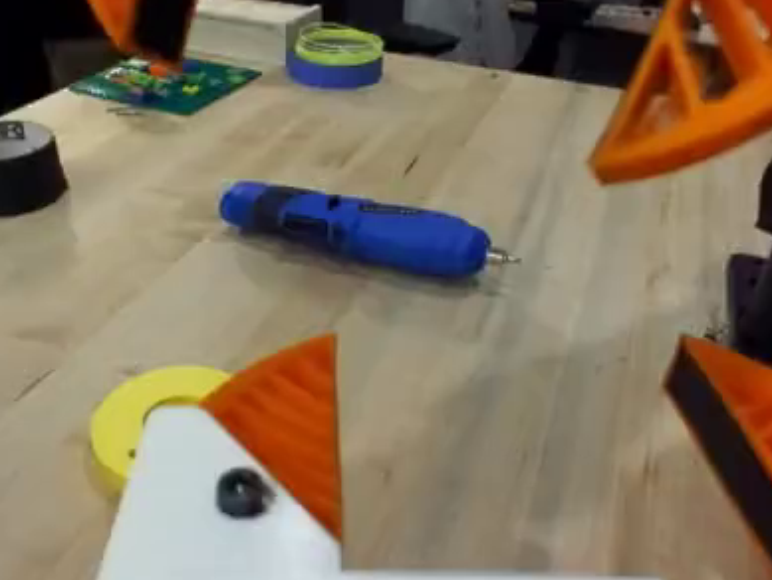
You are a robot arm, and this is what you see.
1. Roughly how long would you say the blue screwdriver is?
0.233 m
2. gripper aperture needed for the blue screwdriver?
0.042 m
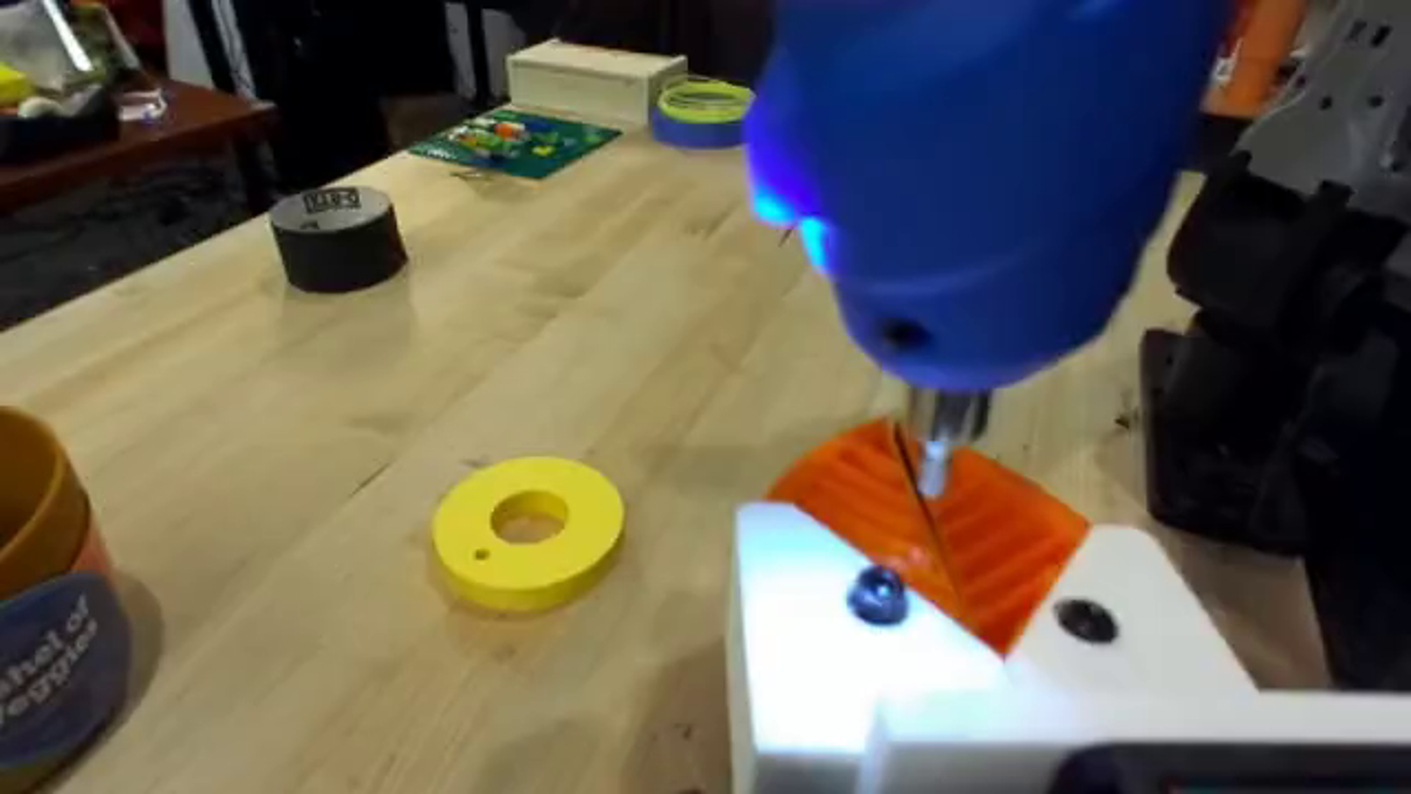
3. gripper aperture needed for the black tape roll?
0.083 m
